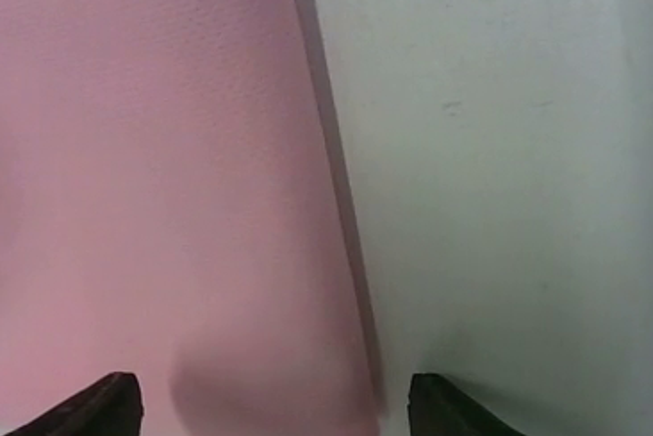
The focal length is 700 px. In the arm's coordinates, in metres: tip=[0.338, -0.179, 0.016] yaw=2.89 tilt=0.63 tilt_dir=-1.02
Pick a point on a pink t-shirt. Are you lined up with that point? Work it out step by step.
Pink t-shirt: pixel (45, 143)
Where the gripper would land if it went straight down: (295, 365)
Error right in the image ≈ -0.065 m
Error up in the image ≈ 0.044 m
Image right, in the arm's axes = (cos(yaw), sin(yaw)) = (cos(2.89), sin(2.89)) = (-0.969, 0.249)
Image up, in the arm's axes = (-sin(yaw), cos(yaw)) = (-0.249, -0.969)
Move = error right · image right + error up · image up = -0.065 · (-0.969, 0.249) + 0.044 · (-0.249, -0.969) = (0.052, -0.059) m
Goal = tip + move = (0.338, -0.179) + (0.052, -0.059) = (0.390, -0.238) m
Distance to move = √(0.052² + (-0.059)²) = 0.079 m
Lined up (within 0.02 m)? 0.079 ≥ 0.02, so no
